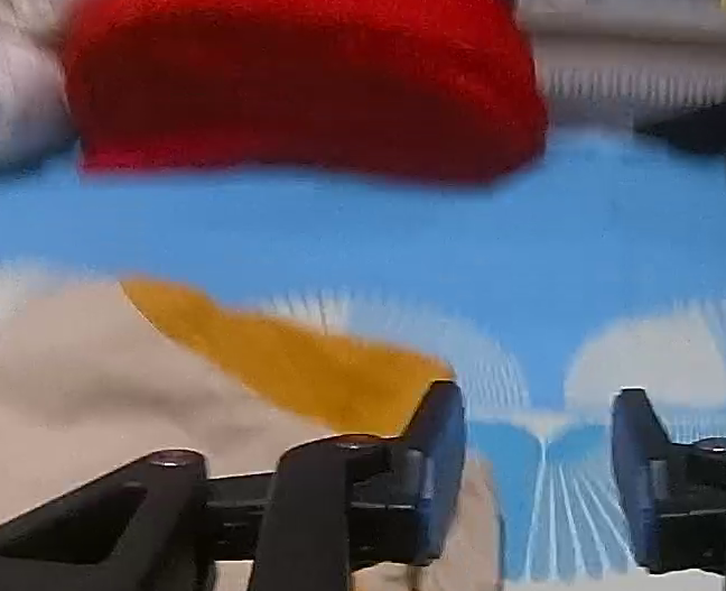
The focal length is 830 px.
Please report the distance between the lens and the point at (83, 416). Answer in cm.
Maybe 44.1 centimeters.
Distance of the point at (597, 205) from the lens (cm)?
Roughly 92.4 centimeters.
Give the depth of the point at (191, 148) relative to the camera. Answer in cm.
About 101.4 centimeters.
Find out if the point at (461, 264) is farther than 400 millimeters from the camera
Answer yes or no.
Yes.
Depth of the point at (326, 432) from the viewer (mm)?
Roughly 448 millimeters.
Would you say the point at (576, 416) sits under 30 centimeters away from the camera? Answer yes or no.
No.
